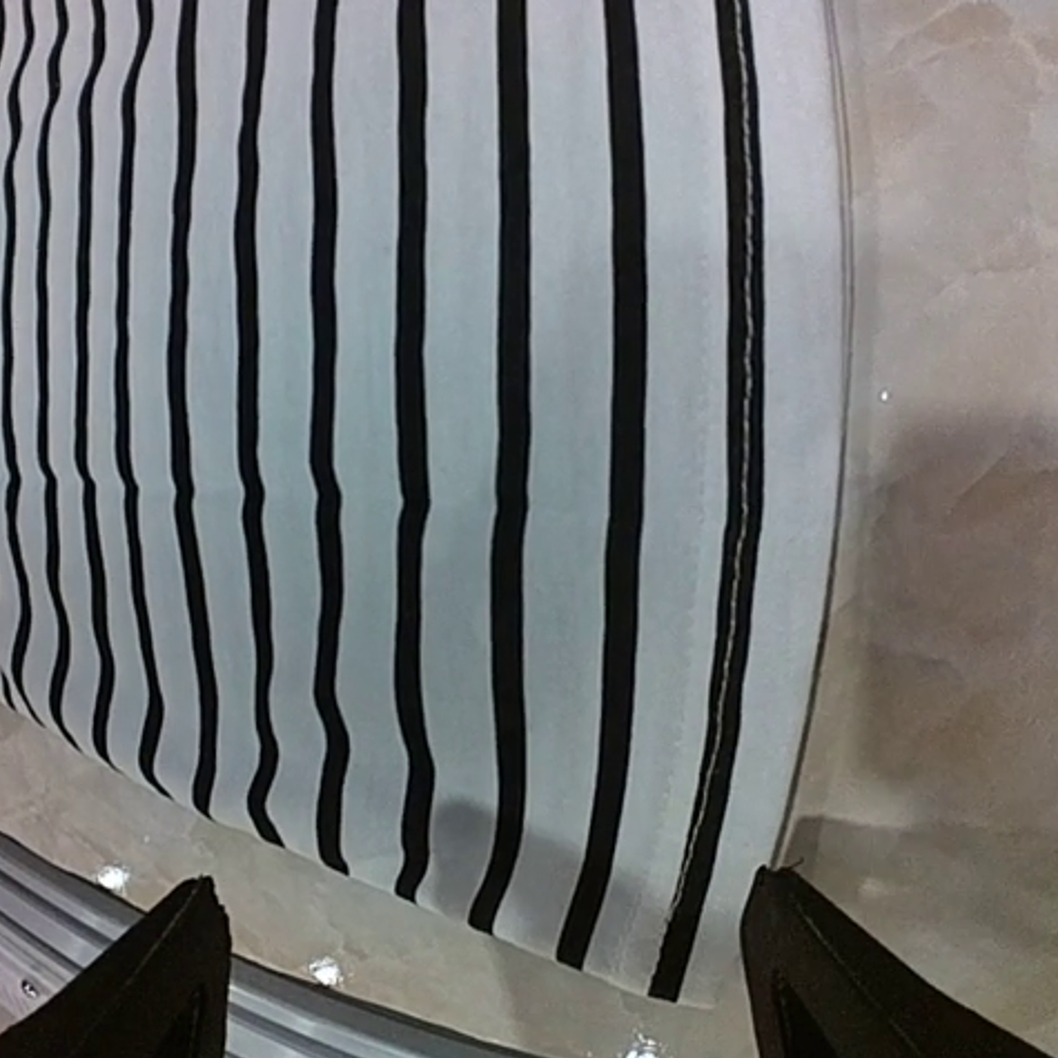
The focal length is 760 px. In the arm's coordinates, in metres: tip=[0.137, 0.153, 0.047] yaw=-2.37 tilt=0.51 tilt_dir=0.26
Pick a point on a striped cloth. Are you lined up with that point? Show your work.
Striped cloth: pixel (319, 395)
Spot straight below the gripper: (579, 797)
Offset right in the picture ~ -0.050 m
Offset up in the picture ~ 0.069 m
Picture right, in the arm's axes = (cos(yaw), sin(yaw)) = (cos(-2.37), sin(-2.37)) = (-0.717, -0.697)
Picture up, in the arm's axes = (-sin(yaw), cos(yaw)) = (0.697, -0.717)
Move = offset right * picture right + offset up * picture up = -0.050 * (-0.717, -0.697) + 0.069 * (0.697, -0.717) = (0.084, -0.015) m
New position = tip + move = (0.137, 0.153) + (0.084, -0.015) = (0.221, 0.138) m
Distance to move = sqrt(0.084**2 + (-0.015)**2) = 0.085 m
Lined up (within 0.02 m)? 0.085 >= 0.02, so no
